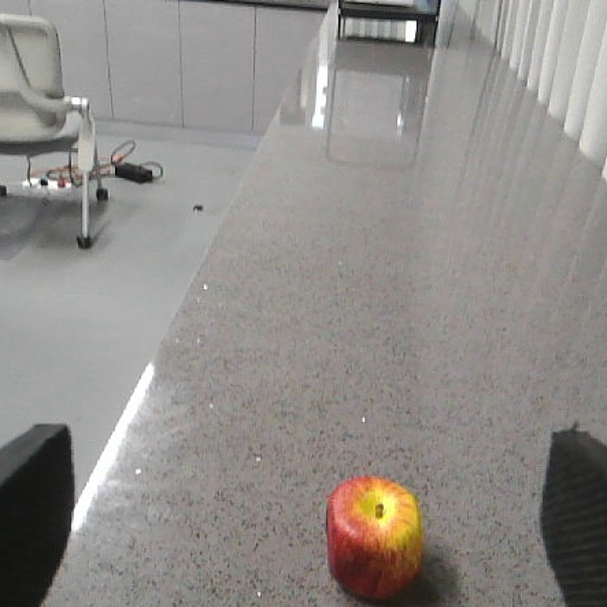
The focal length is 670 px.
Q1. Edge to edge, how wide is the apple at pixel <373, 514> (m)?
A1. 0.061 metres

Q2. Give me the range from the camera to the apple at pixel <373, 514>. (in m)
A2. 0.451 metres

